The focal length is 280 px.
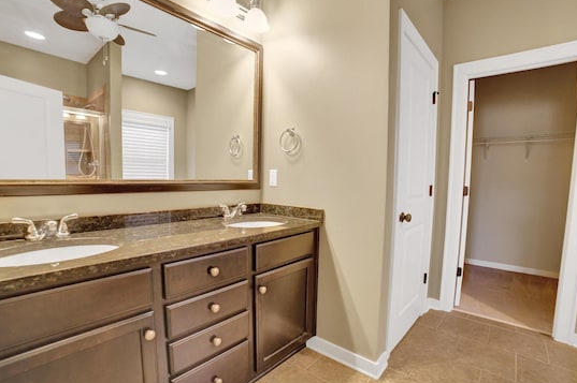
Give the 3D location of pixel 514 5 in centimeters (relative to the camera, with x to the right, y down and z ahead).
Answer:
(171, -140, 219)

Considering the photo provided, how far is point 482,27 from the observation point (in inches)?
90.9

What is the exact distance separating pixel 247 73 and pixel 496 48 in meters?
1.96

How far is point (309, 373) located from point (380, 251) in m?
0.85

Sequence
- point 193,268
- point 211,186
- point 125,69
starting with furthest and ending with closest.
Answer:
point 211,186
point 125,69
point 193,268

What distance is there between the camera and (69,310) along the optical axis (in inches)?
34.3

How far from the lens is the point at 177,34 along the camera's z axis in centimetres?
174

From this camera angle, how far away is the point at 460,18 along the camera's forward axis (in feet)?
7.91

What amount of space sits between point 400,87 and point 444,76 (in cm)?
110

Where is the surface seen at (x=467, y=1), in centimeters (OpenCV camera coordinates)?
(148, -155, 238)

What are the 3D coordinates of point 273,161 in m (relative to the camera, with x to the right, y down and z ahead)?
(-0.11, -0.22, 2.10)

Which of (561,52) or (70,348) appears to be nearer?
(70,348)

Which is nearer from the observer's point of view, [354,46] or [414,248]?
[354,46]

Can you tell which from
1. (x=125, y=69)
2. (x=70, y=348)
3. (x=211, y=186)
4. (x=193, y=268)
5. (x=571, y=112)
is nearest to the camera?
(x=70, y=348)

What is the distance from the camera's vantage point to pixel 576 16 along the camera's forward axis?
1.96m

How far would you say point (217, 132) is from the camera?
201 cm

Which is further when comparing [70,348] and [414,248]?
[414,248]

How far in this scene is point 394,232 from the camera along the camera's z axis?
1.73 meters

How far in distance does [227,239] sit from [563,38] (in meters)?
2.65

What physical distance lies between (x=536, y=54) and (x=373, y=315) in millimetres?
2222

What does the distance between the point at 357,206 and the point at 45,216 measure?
1.55 m

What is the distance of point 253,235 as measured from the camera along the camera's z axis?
1.41 meters

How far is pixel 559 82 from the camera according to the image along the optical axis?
3.21m
